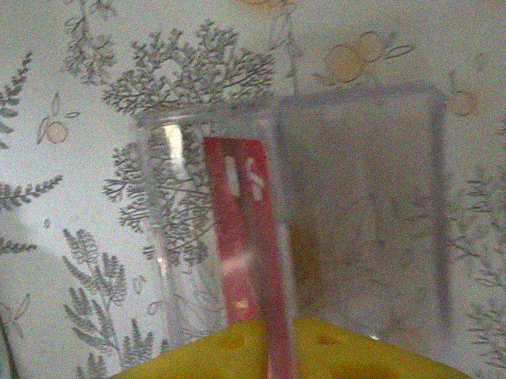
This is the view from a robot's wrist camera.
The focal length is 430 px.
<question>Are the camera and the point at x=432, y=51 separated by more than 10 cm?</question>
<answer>Yes.</answer>
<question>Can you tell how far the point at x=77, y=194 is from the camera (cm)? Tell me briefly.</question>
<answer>The point at x=77, y=194 sits 15.6 cm from the camera.</answer>
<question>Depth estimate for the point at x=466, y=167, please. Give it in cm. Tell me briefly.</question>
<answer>The range from the camera to the point at x=466, y=167 is 14.4 cm.</answer>
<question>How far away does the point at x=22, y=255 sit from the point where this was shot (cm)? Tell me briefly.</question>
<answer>The estimated depth of the point at x=22, y=255 from the camera is 16.2 cm.</answer>
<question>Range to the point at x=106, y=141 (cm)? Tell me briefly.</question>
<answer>The point at x=106, y=141 lies at roughly 15.2 cm from the camera.</answer>
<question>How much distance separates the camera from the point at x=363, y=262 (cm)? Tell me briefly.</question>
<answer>The point at x=363, y=262 appears at a camera distance of 15.3 cm.</answer>
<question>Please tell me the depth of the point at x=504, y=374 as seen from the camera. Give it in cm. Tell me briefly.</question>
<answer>The depth of the point at x=504, y=374 is 15.8 cm.</answer>
